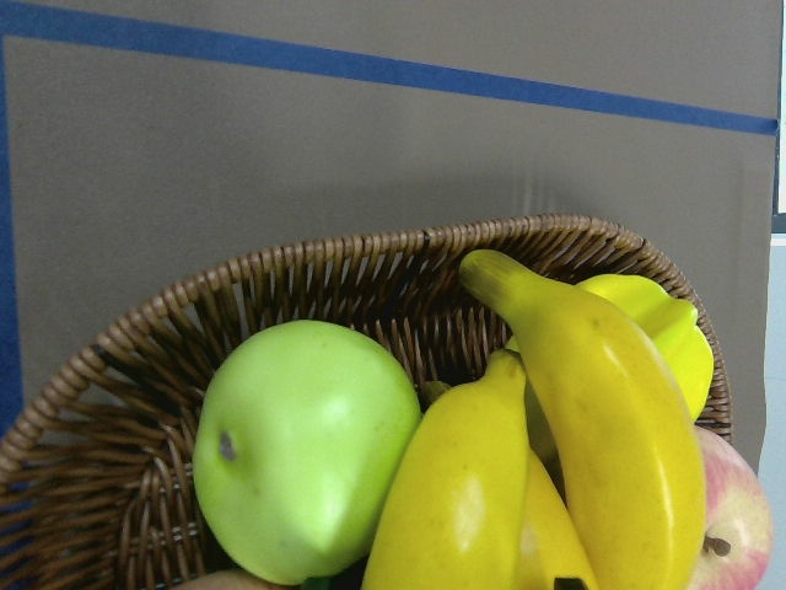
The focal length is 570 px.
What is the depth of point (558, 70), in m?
0.261
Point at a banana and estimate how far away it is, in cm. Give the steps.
Location: (609, 396)
Opposite edges: (553, 430), (672, 376)
Size in pixels = sqrt((672 - 553)^2 + (430 - 376)^2) = 131 px
True size ≈ 3.7 cm
Distance = focal length * true size / size in pixels = 570 * 3.7 / 131 = 16.1 cm
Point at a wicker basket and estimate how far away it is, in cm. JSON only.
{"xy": [100, 513], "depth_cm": 17.6}
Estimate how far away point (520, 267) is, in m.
0.187
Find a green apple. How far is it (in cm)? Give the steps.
Location: (310, 420)
Opposite edges: (202, 412), (388, 485)
Size in pixels = sqrt((388 - 202)^2 + (485 - 412)^2) = 200 px
True size ≈ 5.7 cm
Distance = focal length * true size / size in pixels = 570 * 5.7 / 200 = 16.2 cm
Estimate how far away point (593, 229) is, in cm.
22.0
